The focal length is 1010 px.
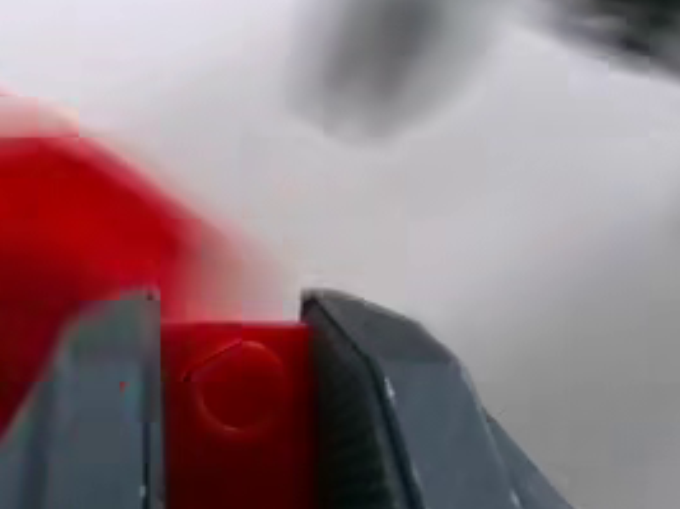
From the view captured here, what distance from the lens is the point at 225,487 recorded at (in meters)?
0.086

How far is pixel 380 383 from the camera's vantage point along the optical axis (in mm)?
76

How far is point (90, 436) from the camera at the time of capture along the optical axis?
6.7cm

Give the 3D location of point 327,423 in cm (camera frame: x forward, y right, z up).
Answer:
(8.5, -0.1, -1.4)

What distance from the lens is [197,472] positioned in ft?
0.283

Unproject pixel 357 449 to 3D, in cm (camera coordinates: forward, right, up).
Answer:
(7.5, 0.1, -1.4)

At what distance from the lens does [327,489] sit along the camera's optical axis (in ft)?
0.277

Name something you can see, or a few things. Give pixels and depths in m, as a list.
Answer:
- red brick (243, 492): 0.086 m

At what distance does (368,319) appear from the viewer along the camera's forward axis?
0.292ft

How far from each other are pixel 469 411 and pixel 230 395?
2.3 centimetres

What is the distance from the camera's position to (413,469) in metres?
0.067

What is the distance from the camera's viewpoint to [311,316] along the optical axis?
94 mm

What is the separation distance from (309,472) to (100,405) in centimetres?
2.5
